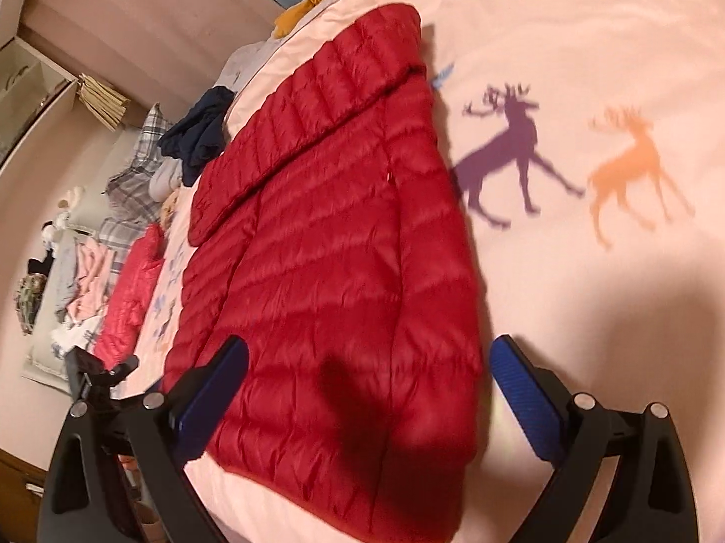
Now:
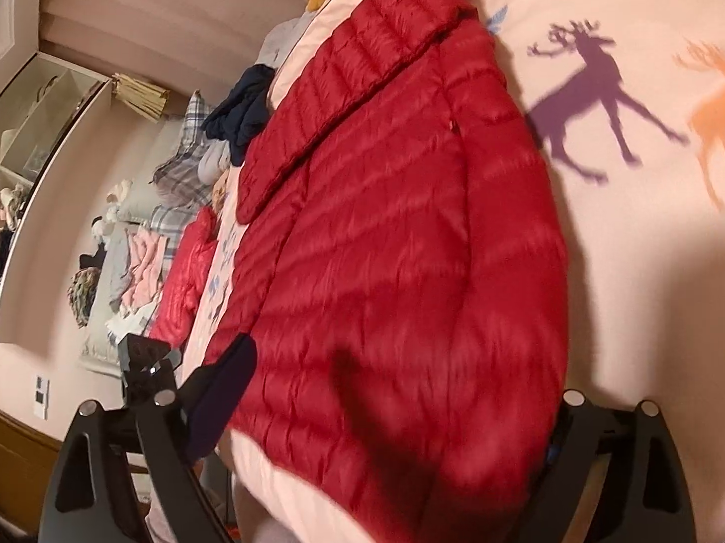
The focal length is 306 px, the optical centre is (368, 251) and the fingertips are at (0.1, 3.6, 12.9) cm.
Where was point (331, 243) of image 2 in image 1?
[281, 269]
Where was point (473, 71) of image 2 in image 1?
[410, 129]
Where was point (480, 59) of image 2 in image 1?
[418, 117]
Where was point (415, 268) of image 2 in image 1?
[358, 293]
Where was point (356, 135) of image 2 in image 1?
[305, 174]
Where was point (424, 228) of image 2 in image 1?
[364, 262]
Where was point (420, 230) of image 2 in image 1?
[361, 264]
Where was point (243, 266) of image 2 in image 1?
[193, 285]
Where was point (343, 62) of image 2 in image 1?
[301, 103]
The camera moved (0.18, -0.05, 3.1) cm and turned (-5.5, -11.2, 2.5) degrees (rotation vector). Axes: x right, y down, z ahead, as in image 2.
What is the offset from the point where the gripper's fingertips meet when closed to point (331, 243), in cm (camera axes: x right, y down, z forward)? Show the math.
Match in image 1: (281, 269)
Lens distortion: too large to triangulate
Estimated depth ~ 19.0 cm
Right of the camera = (x - centre x) * depth / focal length = (331 - 368) * 19.0 / 306 = -2.3 cm
Down from the camera = (y - centre y) * depth / focal length = (243 - 251) * 19.0 / 306 = -0.5 cm
Offset = (right, down, depth) - fingertips = (-2.3, -0.5, 19.0) - (0.1, 3.6, 12.9) = (-2.4, -4.1, 6.1) cm
Between the fingers? no
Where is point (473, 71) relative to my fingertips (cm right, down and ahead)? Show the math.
Match in image 1: (410, 129)
Lens distortion: too large to triangulate
Estimated depth ~ 13.8 cm
Right of the camera ~ 5.7 cm
Down from the camera ~ -9.7 cm
Offset = (right, down, depth) - fingertips = (5.7, -9.7, 13.8) - (0.1, 3.6, 12.9) = (5.6, -13.3, 0.9) cm
Between the fingers? no
